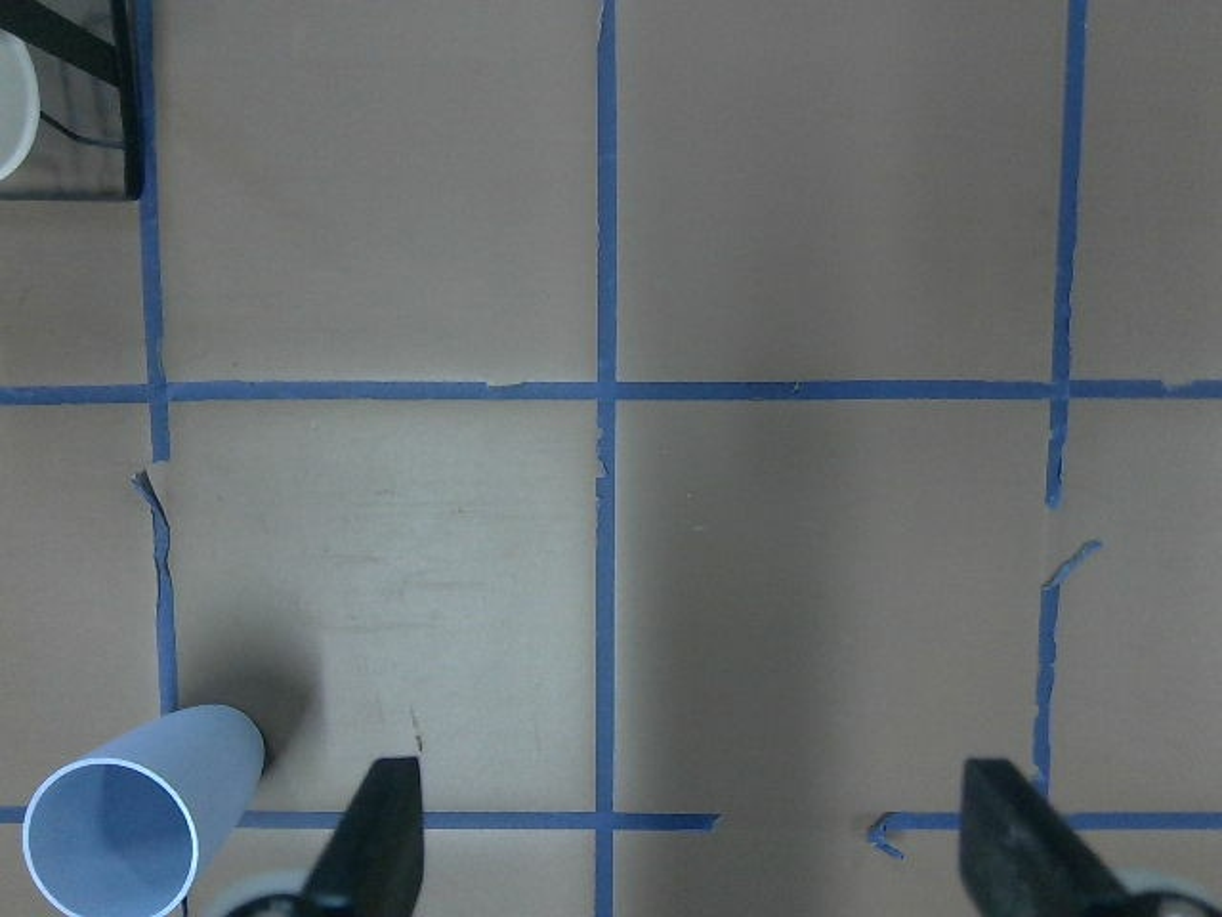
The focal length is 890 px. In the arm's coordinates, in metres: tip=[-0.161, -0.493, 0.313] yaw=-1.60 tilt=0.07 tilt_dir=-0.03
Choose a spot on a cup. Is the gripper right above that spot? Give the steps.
Cup: pixel (134, 820)
Spot straight below the gripper: (644, 544)
Offset right in the image ≈ -0.262 m
Offset up in the image ≈ -0.129 m
Image right, in the arm's axes = (cos(yaw), sin(yaw)) = (cos(-1.60), sin(-1.60)) = (-0.029, -1.000)
Image up, in the arm's axes = (-sin(yaw), cos(yaw)) = (1.000, -0.029)
Move = offset right · image right + offset up · image up = -0.262 · (-0.029, -1.000) + (-0.129) · (1.000, -0.029) = (-0.121, 0.266) m
Goal = tip + move = (-0.161, -0.493) + (-0.121, 0.266) = (-0.282, -0.227) m
Length of the move = √((-0.121)² + 0.266²) = 0.292 m
Lined up (within 0.02 m)? 0.292 ≥ 0.02, so no
